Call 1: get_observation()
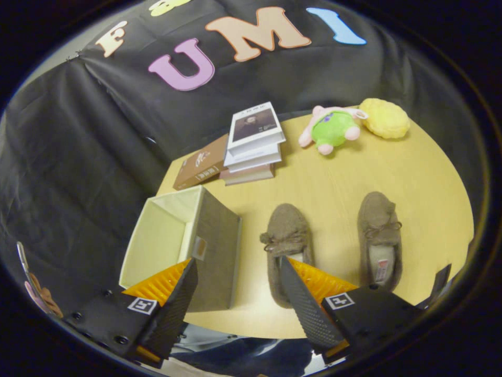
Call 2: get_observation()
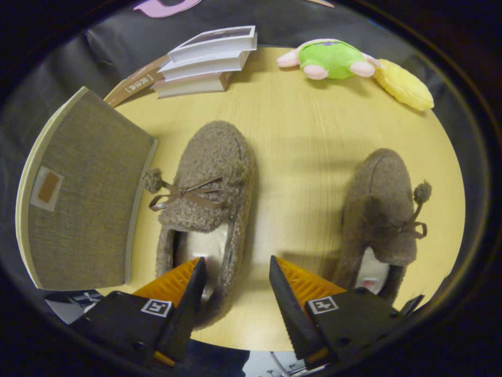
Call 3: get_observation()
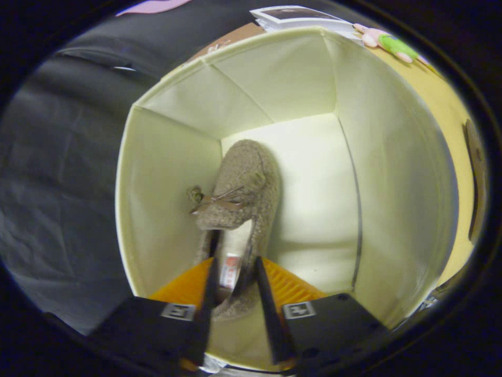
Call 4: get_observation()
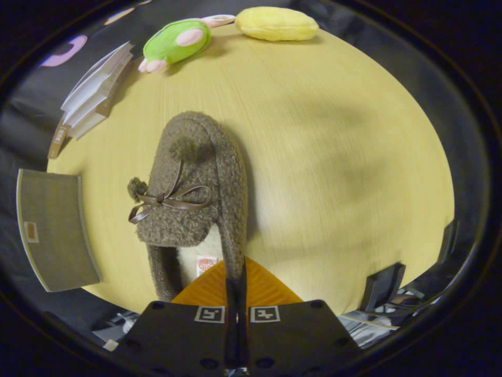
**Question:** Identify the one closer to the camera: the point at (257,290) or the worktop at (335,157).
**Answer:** point at (257,290)

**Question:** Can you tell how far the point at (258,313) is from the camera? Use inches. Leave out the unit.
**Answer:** 2

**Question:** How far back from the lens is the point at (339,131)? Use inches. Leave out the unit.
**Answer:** 7

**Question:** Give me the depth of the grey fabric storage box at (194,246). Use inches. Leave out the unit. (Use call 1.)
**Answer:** 9

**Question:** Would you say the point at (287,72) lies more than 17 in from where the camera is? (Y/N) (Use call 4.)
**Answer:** N

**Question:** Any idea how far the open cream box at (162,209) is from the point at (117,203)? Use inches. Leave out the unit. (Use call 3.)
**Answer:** 2

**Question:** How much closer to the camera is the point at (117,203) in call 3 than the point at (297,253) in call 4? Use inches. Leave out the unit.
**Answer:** 2

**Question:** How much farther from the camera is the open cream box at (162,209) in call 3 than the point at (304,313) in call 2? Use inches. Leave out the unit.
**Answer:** 4

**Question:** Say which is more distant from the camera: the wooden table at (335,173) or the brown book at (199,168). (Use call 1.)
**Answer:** brown book

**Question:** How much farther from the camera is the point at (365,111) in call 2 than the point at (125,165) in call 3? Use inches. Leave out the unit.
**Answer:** 4

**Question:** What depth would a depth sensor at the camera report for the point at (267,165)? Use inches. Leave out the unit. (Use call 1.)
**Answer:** 19

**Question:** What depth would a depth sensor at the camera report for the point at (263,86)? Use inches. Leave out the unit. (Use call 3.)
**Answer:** 6

